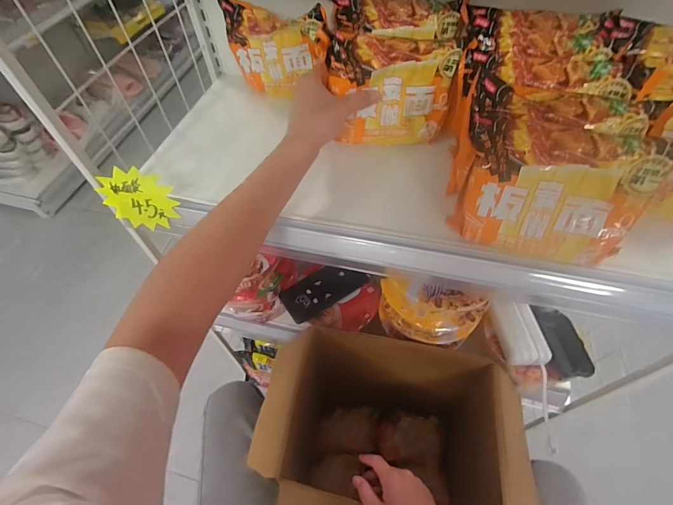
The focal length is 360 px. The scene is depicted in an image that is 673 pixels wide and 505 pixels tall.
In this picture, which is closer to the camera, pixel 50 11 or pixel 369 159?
pixel 369 159

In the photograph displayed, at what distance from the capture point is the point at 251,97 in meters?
0.589

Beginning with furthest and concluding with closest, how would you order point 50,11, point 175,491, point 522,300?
1. point 50,11
2. point 175,491
3. point 522,300

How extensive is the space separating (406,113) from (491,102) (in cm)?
10.8

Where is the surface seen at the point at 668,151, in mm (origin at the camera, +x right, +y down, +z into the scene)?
(272, -83, 294)

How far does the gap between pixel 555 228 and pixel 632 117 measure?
120 millimetres

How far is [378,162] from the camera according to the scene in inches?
19.16

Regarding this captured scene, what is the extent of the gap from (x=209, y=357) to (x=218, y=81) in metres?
0.837

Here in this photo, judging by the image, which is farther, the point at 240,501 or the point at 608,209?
the point at 240,501

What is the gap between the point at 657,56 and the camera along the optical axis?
15.29 inches

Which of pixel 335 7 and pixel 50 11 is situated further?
pixel 50 11

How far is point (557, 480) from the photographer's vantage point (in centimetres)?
56.3

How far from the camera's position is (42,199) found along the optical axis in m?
1.550

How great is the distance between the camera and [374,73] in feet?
1.325

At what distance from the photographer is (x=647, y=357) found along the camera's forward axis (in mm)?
485

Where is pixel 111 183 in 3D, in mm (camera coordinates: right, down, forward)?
(-276, -84, 440)

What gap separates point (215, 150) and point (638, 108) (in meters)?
0.487

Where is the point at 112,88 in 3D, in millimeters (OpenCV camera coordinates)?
(-1127, -824, 1801)

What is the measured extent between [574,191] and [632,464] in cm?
105.0

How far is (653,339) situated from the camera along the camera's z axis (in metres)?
0.477

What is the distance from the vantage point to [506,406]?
1.736ft

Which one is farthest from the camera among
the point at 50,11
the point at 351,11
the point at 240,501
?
the point at 50,11

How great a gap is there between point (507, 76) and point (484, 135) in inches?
4.46
